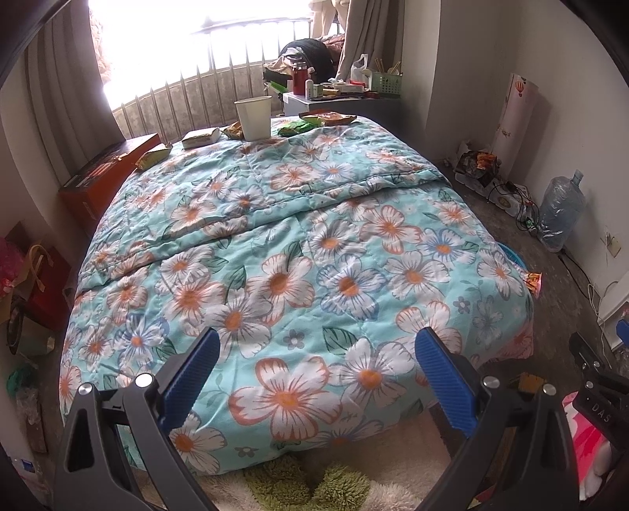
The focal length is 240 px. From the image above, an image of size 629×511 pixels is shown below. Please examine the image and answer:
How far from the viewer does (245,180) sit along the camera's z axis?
30.2cm

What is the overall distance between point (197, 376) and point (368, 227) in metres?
0.221

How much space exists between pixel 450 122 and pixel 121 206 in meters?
1.572

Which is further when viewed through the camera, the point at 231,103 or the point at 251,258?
the point at 231,103

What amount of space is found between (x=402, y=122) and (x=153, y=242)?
4.731 ft

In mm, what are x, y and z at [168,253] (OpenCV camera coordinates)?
(-164, -12, 238)

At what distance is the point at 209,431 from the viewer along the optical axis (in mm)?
126

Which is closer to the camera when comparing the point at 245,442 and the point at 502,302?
the point at 245,442

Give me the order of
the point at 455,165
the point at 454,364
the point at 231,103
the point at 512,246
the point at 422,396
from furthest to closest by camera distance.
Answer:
the point at 231,103
the point at 455,165
the point at 512,246
the point at 422,396
the point at 454,364

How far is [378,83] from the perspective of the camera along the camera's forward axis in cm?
96.2

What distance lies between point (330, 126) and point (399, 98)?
0.953 metres

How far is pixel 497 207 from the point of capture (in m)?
1.046

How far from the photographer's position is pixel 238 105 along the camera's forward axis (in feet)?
1.137

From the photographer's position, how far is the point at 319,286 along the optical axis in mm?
213

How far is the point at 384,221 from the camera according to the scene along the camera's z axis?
0.265m

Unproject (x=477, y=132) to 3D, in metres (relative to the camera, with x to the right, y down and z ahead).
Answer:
(1.122, -0.907, 1.203)

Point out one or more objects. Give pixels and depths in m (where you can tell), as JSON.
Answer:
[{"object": "window railing", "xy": [219, 79]}, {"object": "paper cup", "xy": [254, 116], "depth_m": 0.356}, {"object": "small box", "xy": [201, 137], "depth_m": 0.392}, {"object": "bed", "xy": [298, 251], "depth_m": 0.238}]

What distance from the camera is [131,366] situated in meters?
0.156
